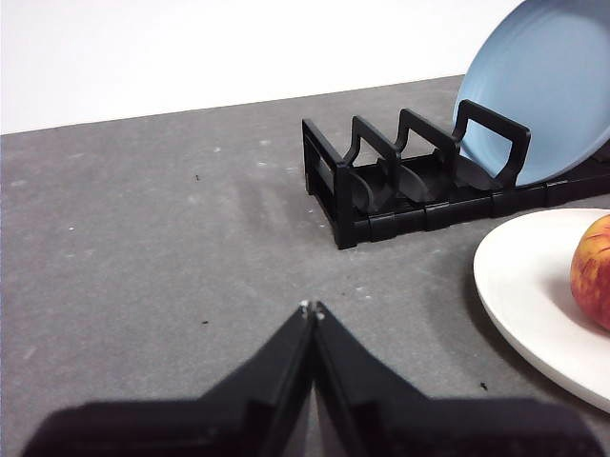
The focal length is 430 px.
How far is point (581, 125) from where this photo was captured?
37.3cm

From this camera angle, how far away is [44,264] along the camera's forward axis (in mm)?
373

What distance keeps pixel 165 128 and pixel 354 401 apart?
66.0 centimetres

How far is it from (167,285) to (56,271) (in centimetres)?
10.2

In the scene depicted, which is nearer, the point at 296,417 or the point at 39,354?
the point at 296,417

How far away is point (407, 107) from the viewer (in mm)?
691

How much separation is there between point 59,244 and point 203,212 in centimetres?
13.1

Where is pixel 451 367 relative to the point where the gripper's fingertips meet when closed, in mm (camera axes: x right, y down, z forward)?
(83, 56, 127)

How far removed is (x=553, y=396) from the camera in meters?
0.239

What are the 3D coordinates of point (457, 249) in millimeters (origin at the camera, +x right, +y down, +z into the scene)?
(120, 17, 360)

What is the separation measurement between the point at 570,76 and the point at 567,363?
0.914ft

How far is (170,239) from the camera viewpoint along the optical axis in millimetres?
395

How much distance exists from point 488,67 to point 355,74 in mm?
353

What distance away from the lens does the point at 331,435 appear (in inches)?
3.73

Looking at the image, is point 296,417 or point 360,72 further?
point 360,72

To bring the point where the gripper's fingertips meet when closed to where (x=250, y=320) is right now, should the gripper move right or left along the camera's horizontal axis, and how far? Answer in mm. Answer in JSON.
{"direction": "left", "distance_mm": 43}

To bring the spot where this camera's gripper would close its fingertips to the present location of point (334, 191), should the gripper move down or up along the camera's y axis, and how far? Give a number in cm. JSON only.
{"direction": "up", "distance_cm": 5.8}

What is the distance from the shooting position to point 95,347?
0.948 ft

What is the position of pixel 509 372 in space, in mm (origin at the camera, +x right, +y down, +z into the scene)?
(115, 84, 255)

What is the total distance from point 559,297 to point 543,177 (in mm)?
121

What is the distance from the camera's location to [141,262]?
36.8cm

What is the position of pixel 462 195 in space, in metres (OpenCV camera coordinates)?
(0.137, -0.031, 0.397)

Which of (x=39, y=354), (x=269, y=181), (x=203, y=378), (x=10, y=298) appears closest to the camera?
(x=203, y=378)

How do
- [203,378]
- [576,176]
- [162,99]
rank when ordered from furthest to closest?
[162,99] > [576,176] > [203,378]

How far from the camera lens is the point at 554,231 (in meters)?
0.344

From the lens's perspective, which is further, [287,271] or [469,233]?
[469,233]

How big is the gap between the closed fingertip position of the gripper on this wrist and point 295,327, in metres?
0.023
